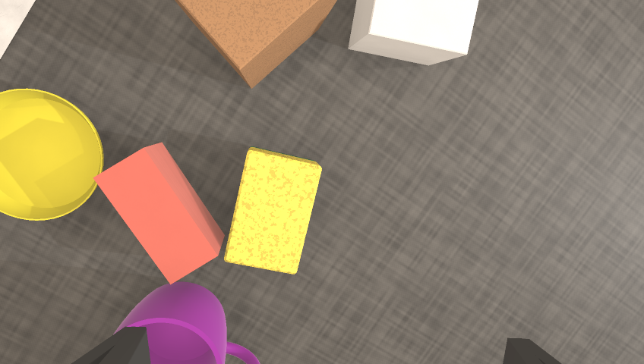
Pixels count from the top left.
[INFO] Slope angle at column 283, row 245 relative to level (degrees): 0°
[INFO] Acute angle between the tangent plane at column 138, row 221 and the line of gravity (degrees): 90°
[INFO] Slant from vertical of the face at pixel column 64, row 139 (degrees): 90°
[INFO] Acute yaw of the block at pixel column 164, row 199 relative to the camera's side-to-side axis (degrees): 60°
